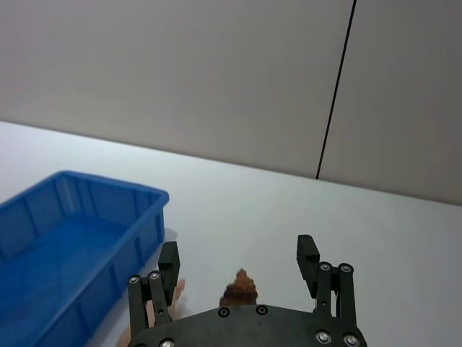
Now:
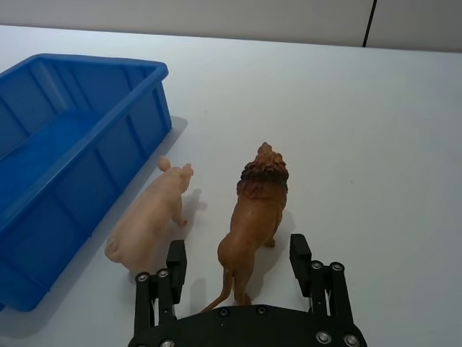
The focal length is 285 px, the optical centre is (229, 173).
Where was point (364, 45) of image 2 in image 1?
[317, 176]
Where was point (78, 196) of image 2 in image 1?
[91, 303]
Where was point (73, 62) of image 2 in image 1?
[92, 181]
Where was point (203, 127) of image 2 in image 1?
[189, 240]
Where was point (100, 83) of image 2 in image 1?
[110, 198]
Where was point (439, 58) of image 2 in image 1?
[369, 195]
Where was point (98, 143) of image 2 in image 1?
[115, 259]
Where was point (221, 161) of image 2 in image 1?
[204, 273]
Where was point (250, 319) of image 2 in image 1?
on the gripper
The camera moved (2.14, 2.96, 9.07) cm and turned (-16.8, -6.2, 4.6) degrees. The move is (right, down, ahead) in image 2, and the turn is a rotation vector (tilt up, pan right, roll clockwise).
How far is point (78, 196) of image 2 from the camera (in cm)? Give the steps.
In image 1: (91, 303)
Lens distortion: small
With the camera's turn undone = (91, 303) rotated by (16.8, 6.2, -4.6) degrees = (143, 216)
Disparity in x = 143 − 78 = 65 px
Pixels from centre = 143 − 229 = -86 px
Depth = (focal length × move right − pixels from centre × move ahead) / disparity = (285 × 2.14 − (-86) × 9.07) / 65 = (609.9 − (-780.02)) / 65 = 1389.92 / 65 = 21.4 cm
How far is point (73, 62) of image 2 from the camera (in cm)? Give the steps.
In image 1: (92, 181)
Lens distortion: small
With the camera's turn undone = (92, 181) rotated by (16.8, 6.2, -4.6) degrees = (123, 107)
Disparity in x = 123 − 73 = 50 px
Pixels from centre = 123 − 229 = -106 px
Depth = (focal length × move right − pixels from centre × move ahead) / disparity = (285 × 2.14 − (-106) × 9.07) / 50 = (609.9 − (-961.42)) / 50 = 1571.32 / 50 = 31.4 cm
